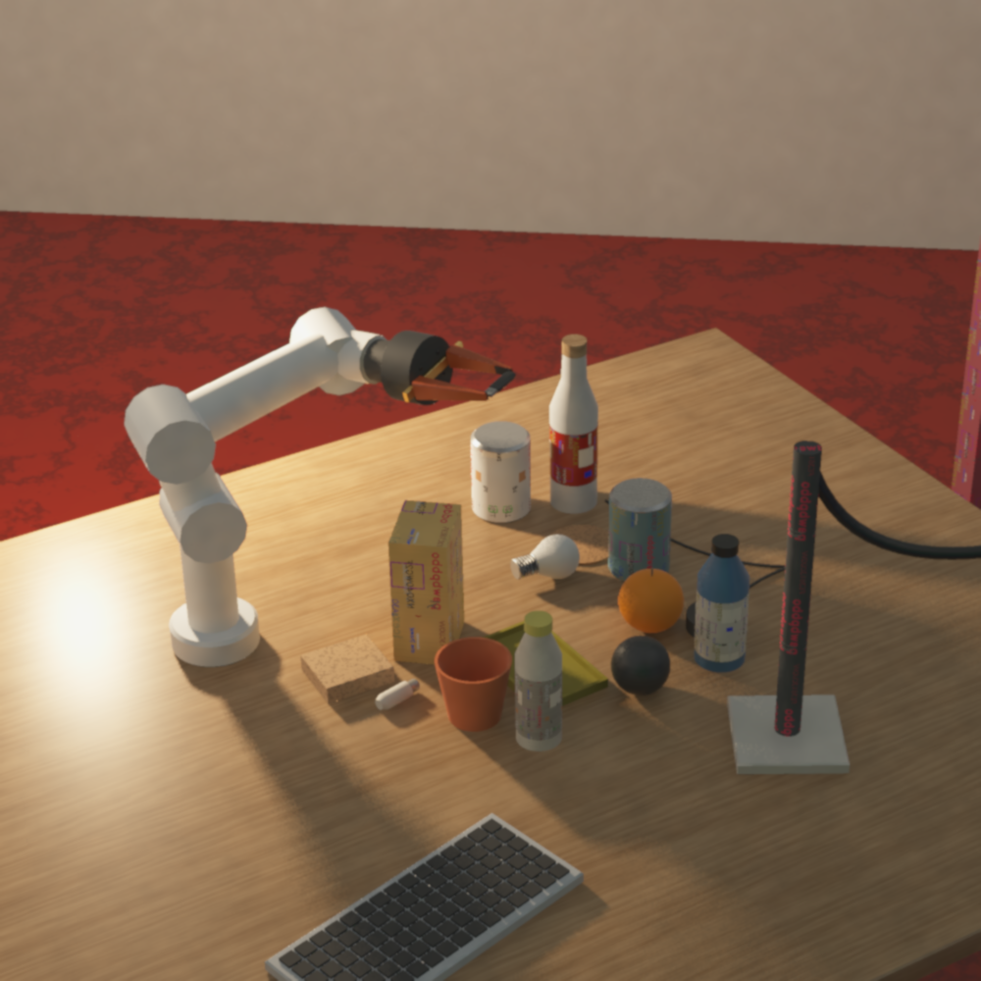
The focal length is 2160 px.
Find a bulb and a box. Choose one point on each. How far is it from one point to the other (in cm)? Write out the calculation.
Bulb: pixel (548, 559), depth ≈ 256.4 cm
Box: pixel (426, 580), depth ≈ 239.3 cm
Difference in the image plane ≈ 14.2 cm
Depth difference = 256.4 − 239.3 = 17.1 cm
Distance = √(difference in the image plane² + depth difference²) = √(14.2² + 17.1²) = 22.2 cm
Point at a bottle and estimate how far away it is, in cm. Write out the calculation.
Pixel: (722, 607)
Edges: (697, 602), (748, 604)
Apparent size = √((748 − 697)² + (604 − 602)²) = 51 px
True size ≈ 5.6 cm
Distance from the camera = focal length × true size / apparent size = 2160 × 5.6 / 51 = 237.2 cm
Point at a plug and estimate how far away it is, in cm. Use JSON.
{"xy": [397, 695], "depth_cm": 238.3}
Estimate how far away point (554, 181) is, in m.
4.768
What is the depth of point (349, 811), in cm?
224.1
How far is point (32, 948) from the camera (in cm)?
207.9
